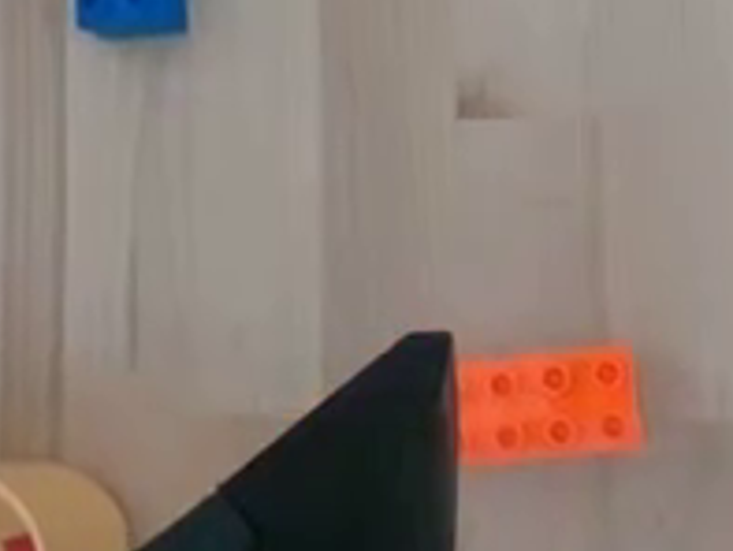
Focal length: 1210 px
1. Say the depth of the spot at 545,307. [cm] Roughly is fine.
~39 cm
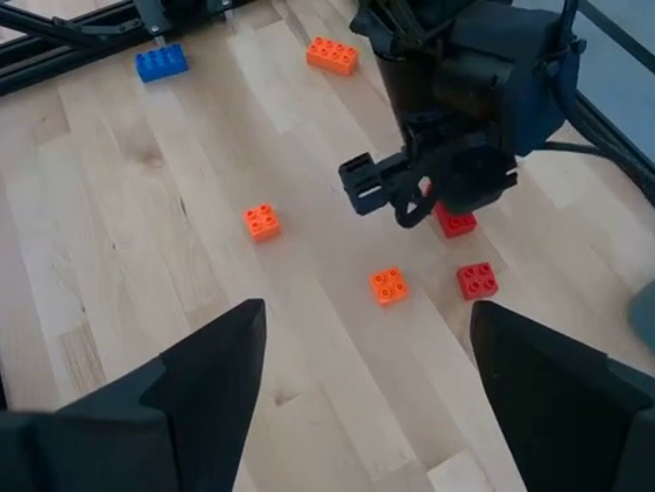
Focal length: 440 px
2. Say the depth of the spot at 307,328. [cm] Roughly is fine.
~46 cm
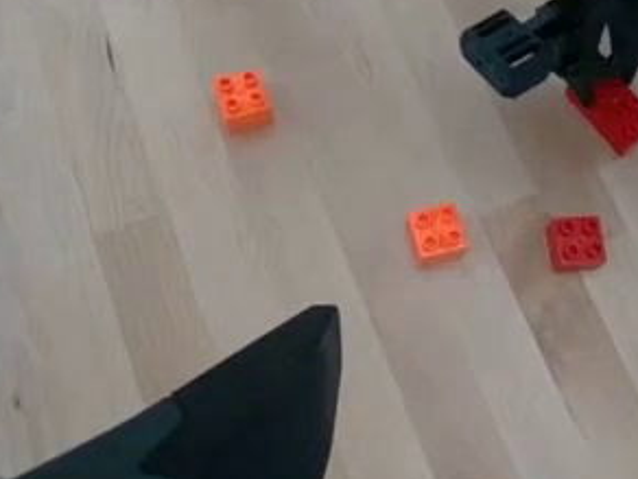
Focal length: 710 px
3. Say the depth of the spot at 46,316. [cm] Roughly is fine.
~45 cm
